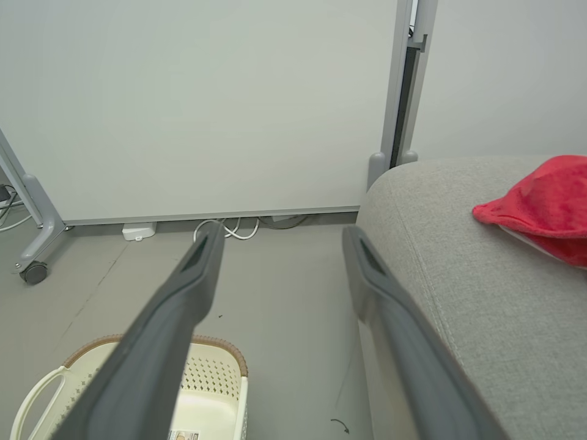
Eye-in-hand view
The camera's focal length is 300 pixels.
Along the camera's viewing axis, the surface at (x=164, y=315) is 6.7 cm out.
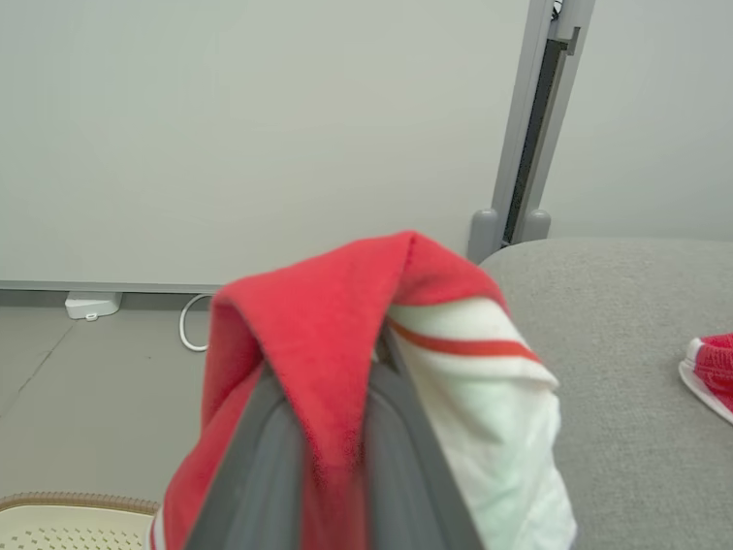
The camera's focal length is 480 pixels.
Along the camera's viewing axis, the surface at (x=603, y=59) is 61.3 cm out.
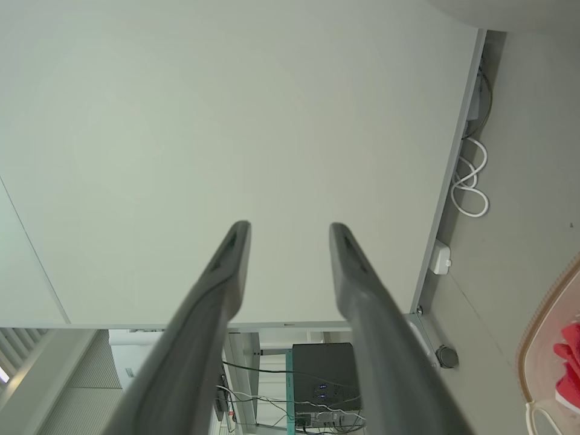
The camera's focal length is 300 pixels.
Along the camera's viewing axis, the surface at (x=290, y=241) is 84.3 cm out.
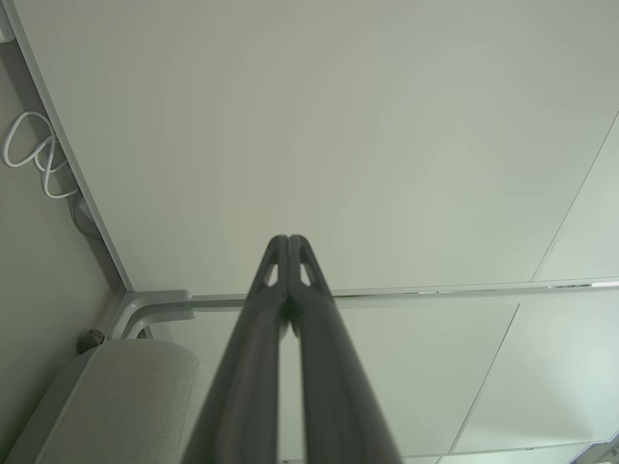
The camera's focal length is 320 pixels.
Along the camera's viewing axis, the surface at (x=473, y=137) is 67.8 cm out.
